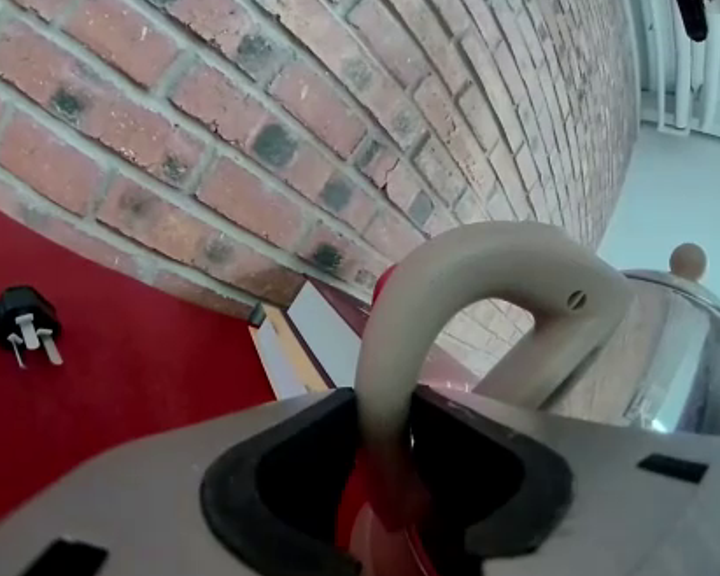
Work out which of point (x=550, y=88) and point (x=403, y=79) is closer to the camera.
Point (x=403, y=79) is nearer.
Tell me how far it is between point (x=568, y=228) and point (x=550, y=88). A rough figure will do.
Close to 19 inches.
How far into the scene is point (x=407, y=270), counting from the camera? A rough figure will do.
Somewhere near 3 inches.
